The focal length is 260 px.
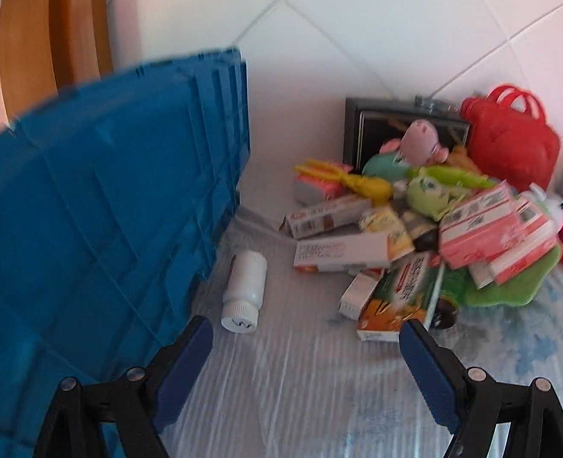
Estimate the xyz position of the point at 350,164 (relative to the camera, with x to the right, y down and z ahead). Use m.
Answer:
(0.148, -0.142, 0.552)

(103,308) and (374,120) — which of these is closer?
(103,308)

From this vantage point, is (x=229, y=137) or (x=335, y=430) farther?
(x=229, y=137)

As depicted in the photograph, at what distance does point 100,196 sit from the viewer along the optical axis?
125 millimetres

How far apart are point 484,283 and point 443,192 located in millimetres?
142

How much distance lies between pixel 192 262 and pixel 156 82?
0.565ft

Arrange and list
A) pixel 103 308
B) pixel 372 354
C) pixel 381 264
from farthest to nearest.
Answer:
pixel 381 264 > pixel 372 354 > pixel 103 308

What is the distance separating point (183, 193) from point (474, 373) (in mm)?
240

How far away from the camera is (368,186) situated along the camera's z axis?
422mm

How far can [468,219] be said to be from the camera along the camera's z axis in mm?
267

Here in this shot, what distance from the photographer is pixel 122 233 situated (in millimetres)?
148

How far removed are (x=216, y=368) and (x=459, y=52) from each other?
0.806 meters

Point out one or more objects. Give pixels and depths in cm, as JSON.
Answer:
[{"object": "blue crate", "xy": [90, 236], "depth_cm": 11.9}, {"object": "white pill bottle", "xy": [244, 292], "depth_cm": 30.2}, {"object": "red case", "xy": [513, 138], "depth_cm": 39.3}, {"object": "black box", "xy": [360, 128], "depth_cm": 47.9}]

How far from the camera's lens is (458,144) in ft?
1.521

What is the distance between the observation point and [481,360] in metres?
0.227

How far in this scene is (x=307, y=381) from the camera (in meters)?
0.251

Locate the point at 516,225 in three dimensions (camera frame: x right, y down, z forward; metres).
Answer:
(0.268, -0.009, 0.213)

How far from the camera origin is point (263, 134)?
2.064ft
